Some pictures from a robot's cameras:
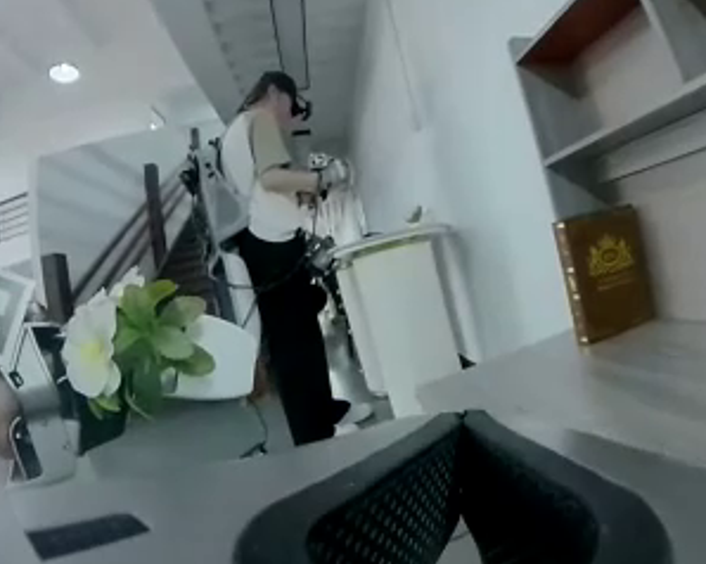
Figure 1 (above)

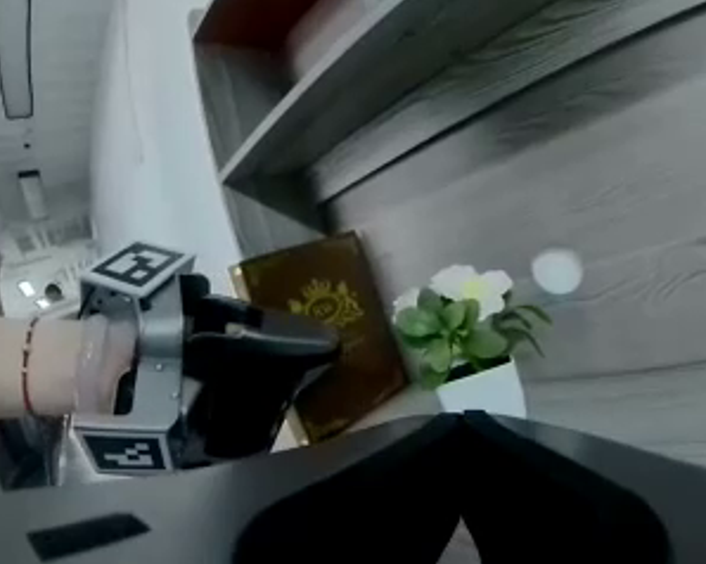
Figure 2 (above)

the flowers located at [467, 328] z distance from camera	25.9 cm
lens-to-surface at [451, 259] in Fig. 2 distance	37.9 cm
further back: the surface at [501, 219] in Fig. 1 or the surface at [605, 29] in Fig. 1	the surface at [501, 219] in Fig. 1
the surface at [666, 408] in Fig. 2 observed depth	19.2 cm
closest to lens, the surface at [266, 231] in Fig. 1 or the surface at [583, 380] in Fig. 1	the surface at [583, 380] in Fig. 1
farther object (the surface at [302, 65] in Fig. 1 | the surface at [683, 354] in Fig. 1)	the surface at [302, 65] in Fig. 1
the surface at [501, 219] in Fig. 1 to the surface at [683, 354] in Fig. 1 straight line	77.3 cm
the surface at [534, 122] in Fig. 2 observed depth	26.2 cm
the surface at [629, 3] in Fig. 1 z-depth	34.2 cm
